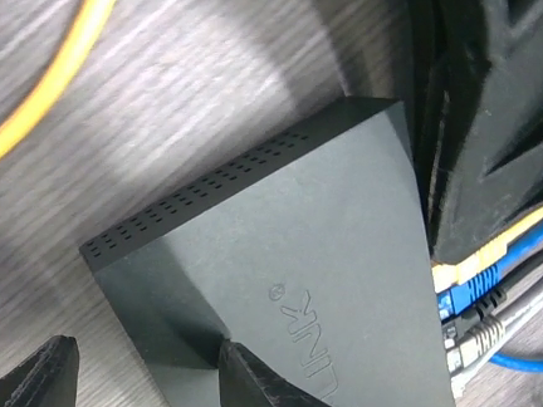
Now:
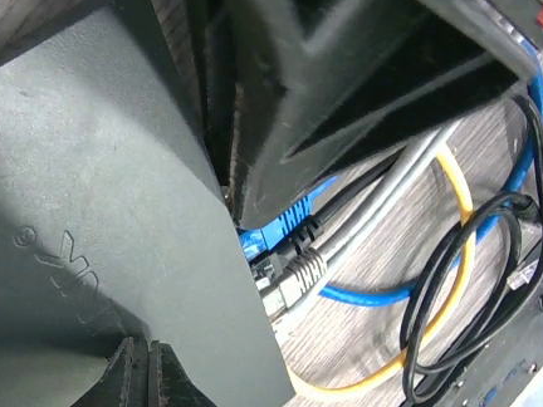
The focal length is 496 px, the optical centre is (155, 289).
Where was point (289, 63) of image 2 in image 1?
moved
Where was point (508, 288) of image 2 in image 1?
out of view
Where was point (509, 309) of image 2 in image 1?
out of view
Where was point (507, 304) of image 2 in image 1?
out of view
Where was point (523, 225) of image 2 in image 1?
out of view
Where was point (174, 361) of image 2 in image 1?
on the gripper
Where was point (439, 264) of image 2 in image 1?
out of view
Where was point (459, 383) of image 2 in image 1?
out of view
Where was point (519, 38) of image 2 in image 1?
out of view
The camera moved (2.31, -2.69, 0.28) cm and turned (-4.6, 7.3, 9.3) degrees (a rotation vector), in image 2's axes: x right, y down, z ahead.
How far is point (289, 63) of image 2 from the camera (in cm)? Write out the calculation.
Match in image 1: it moved, so can't triangulate
Depth by eye ≈ 7.5 cm
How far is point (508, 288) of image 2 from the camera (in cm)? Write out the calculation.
Match in image 1: out of view, so can't triangulate
Depth by eye ≈ 31.6 cm
